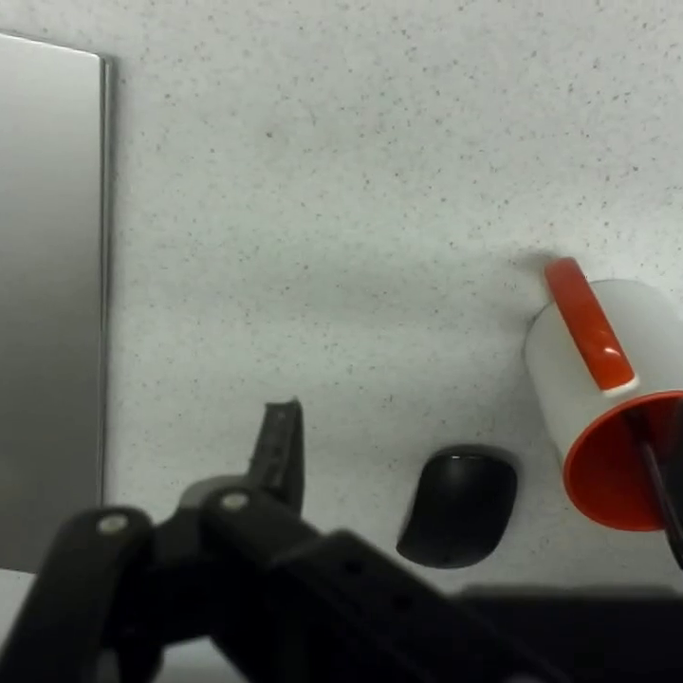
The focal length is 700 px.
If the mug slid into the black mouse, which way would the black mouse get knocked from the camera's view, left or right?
left
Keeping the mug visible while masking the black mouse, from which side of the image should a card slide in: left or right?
left
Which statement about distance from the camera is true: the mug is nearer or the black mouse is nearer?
the mug is nearer
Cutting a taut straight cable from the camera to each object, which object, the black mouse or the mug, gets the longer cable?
the black mouse
